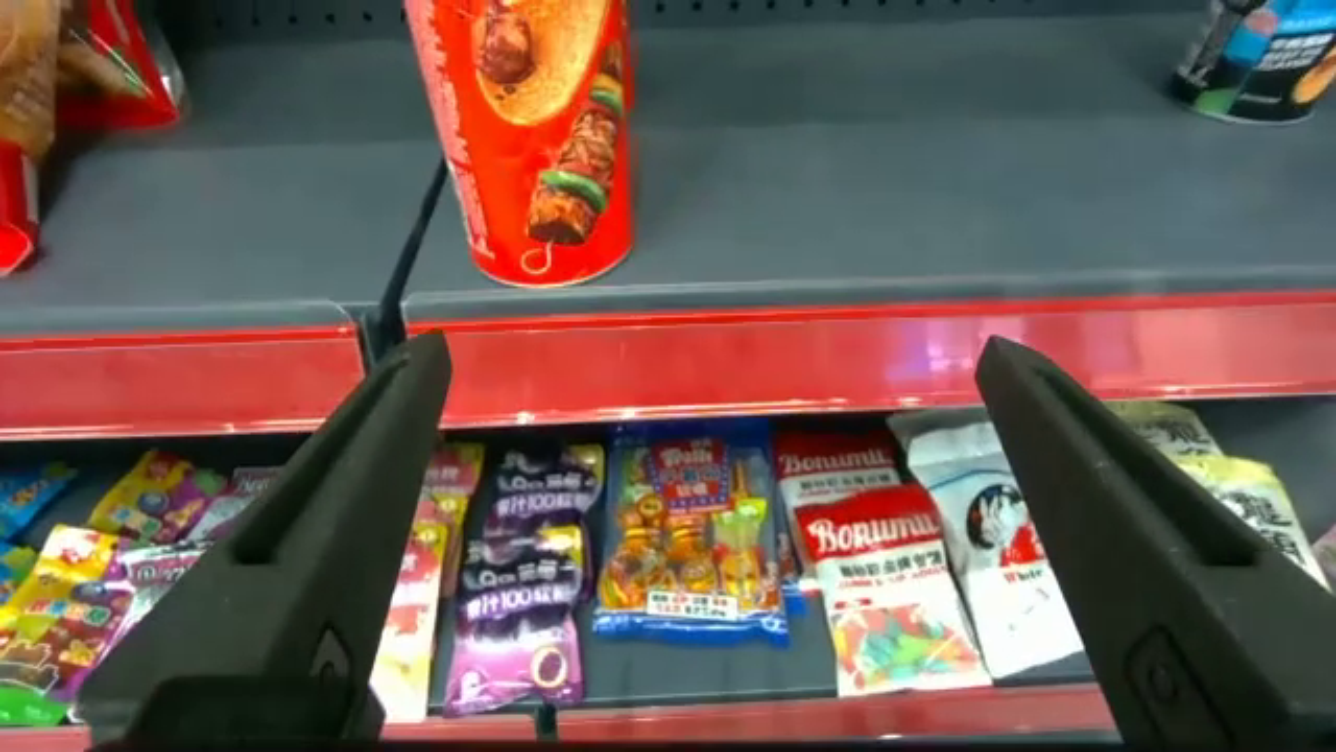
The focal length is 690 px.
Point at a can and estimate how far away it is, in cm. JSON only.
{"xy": [522, 59], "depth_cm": 20.0}
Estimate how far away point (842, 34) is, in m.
0.441
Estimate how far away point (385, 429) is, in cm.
10.0
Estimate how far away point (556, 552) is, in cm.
61.6
